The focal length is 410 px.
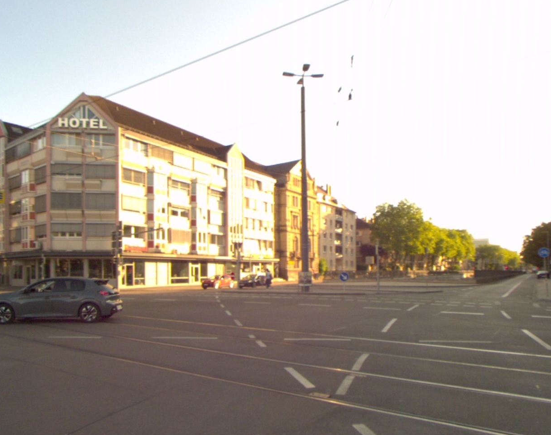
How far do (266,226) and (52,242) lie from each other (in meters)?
30.4

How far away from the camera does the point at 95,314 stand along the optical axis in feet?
40.0

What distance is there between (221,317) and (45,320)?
548 centimetres

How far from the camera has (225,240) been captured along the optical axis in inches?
2210

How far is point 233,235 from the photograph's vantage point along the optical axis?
56687 millimetres

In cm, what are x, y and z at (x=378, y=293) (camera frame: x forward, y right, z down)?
(2598, 654, 496)

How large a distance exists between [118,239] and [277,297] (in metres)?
21.6

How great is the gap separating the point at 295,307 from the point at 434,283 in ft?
92.9

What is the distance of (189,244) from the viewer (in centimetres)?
5008

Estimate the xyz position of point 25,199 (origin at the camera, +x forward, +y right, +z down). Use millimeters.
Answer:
(44138, -26886, -1687)

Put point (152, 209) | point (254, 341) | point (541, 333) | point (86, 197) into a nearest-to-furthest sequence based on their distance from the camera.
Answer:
point (254, 341) < point (541, 333) < point (86, 197) < point (152, 209)

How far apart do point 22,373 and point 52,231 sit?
38.6 metres

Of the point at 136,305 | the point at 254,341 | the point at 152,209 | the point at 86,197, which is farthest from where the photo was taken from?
the point at 152,209

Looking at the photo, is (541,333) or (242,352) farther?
(541,333)

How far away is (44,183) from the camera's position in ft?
140

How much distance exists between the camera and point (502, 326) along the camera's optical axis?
11952 millimetres

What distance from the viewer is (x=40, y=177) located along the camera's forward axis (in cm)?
4273

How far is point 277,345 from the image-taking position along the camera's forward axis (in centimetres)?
894

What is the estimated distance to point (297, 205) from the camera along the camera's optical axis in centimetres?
7129

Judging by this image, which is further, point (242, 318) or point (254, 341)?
point (242, 318)

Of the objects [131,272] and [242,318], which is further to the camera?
[131,272]

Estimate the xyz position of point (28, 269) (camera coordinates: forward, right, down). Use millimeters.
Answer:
(44202, -27251, 5768)

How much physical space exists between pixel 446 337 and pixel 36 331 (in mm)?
11054
